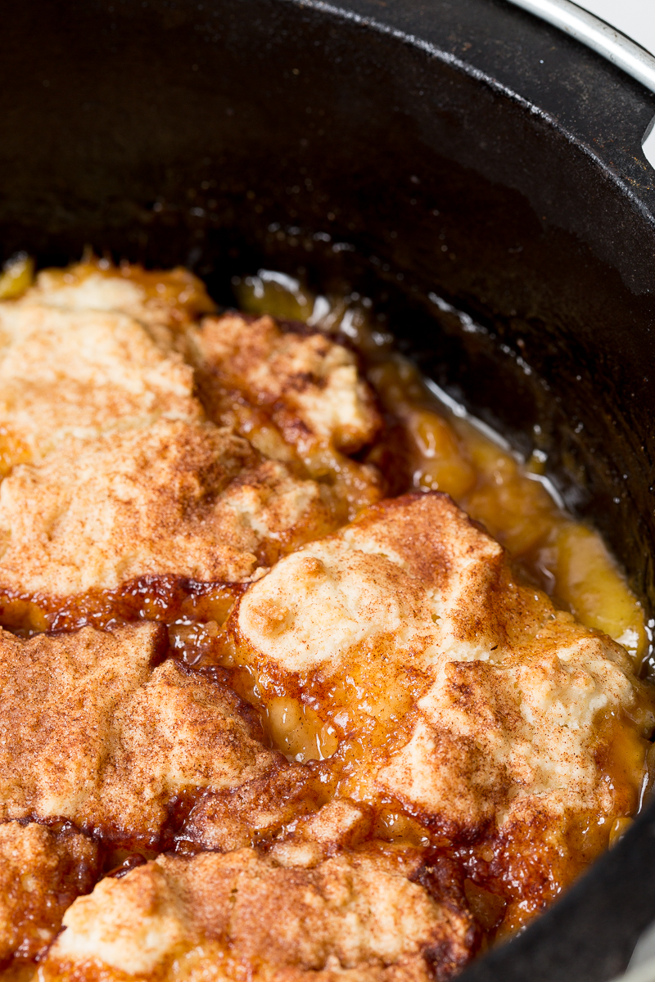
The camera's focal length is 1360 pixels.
What's the depth to the doughy biscuit piece @ (291, 378)? Give it in inches. Return JSON.
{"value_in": 14.3}
Estimate the distance from the camera to the spot at pixel (95, 490). Give it in inches. Return JSON.
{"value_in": 13.0}
What is the direct line distance between the doughy biscuit piece @ (291, 378) and the spot at pixel (130, 744)? Give it in inches. Return JSON.
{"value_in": 4.4}
